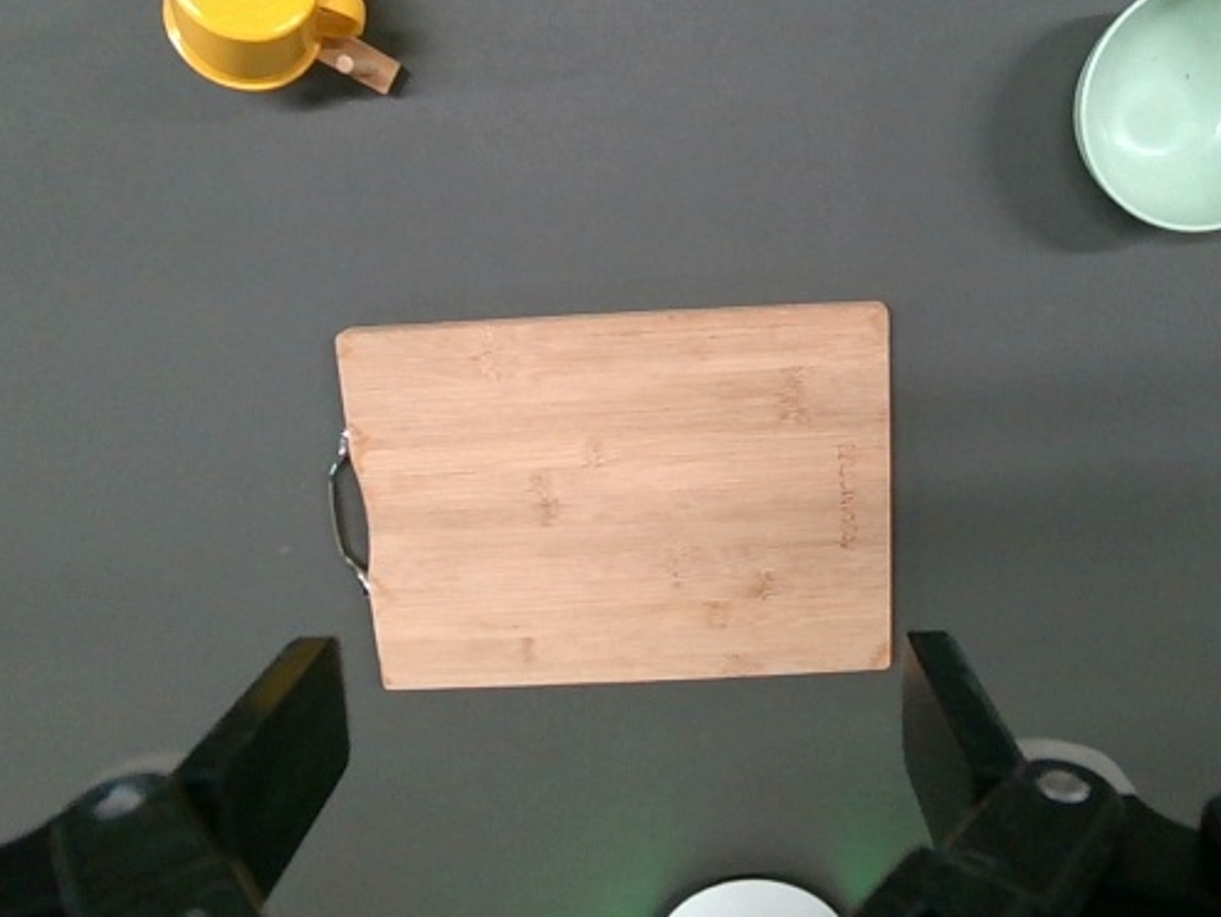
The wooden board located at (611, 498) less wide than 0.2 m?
no
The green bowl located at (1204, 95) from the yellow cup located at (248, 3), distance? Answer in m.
0.51 m
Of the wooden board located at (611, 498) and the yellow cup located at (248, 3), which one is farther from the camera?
the wooden board
